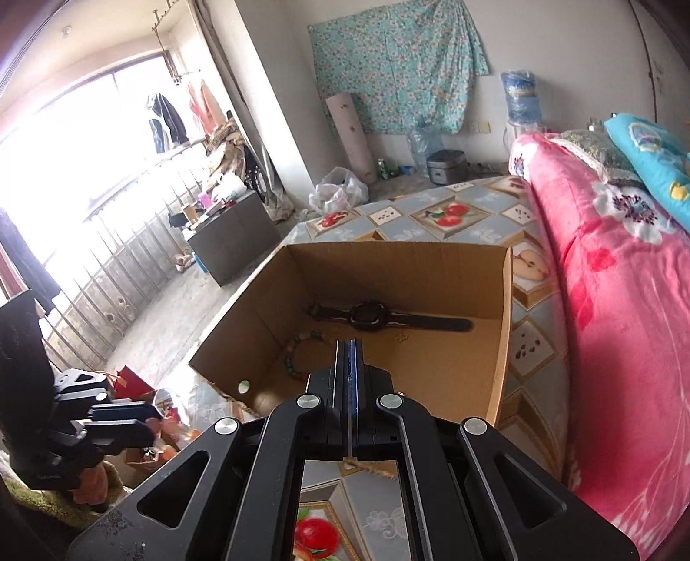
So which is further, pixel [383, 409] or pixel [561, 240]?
Pixel [561, 240], it's more distant.
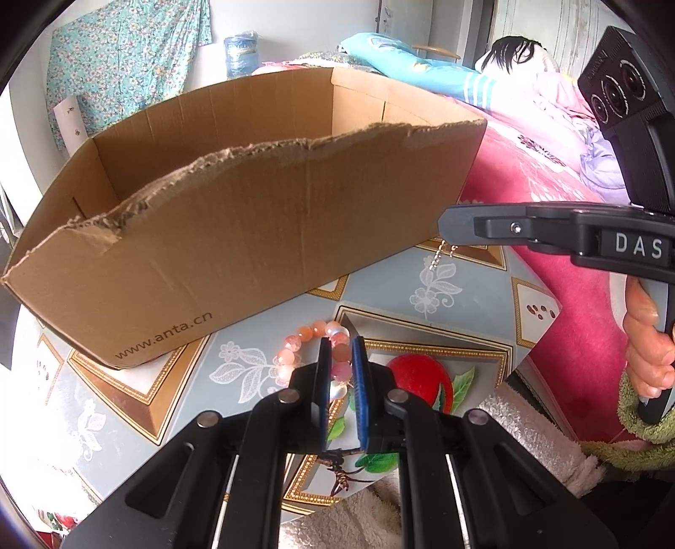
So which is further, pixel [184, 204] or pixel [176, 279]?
Pixel [176, 279], it's more distant.
